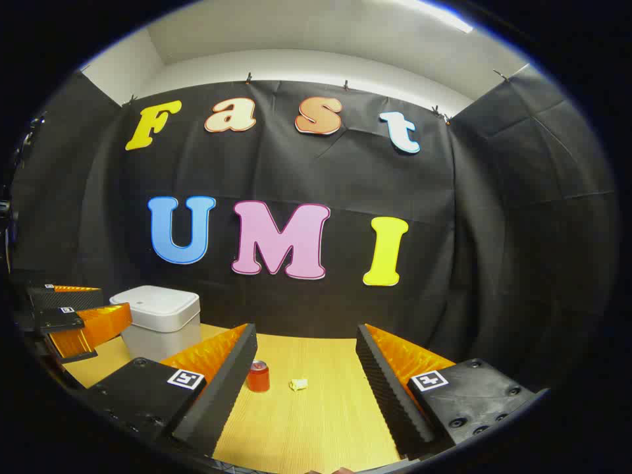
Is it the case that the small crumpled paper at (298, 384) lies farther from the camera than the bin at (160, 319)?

yep

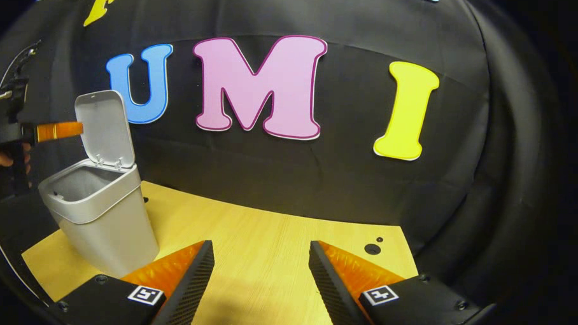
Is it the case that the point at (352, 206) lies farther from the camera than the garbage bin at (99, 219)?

yep

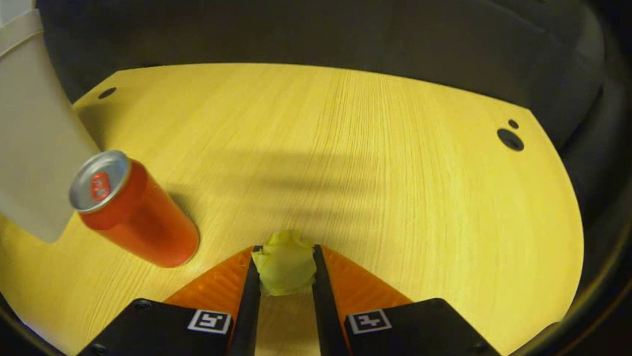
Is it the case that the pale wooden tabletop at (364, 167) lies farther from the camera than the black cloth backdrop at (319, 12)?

nope

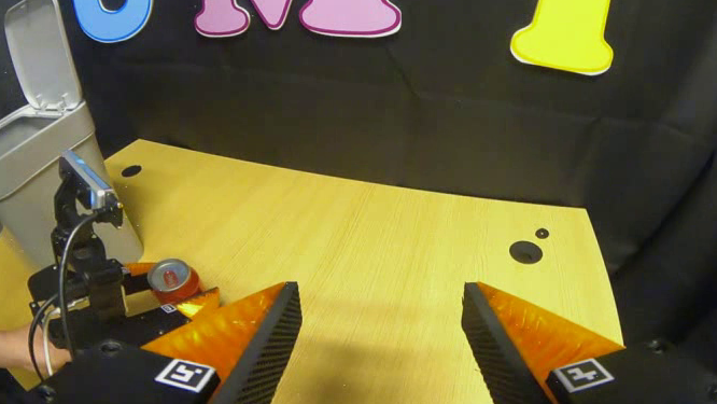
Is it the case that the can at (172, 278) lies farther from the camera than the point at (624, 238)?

nope

